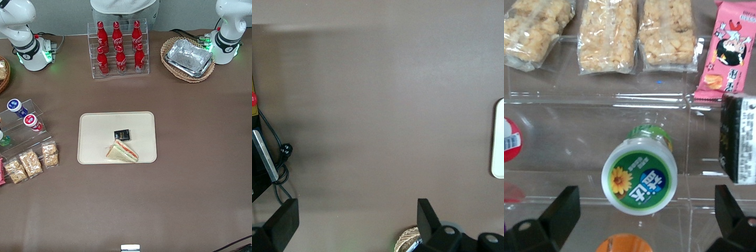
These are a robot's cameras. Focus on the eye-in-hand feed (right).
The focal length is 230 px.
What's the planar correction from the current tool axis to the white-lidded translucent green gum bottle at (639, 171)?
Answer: left by 0.008 meters and up by 0.006 meters
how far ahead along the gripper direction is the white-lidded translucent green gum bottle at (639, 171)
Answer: 0.012 meters
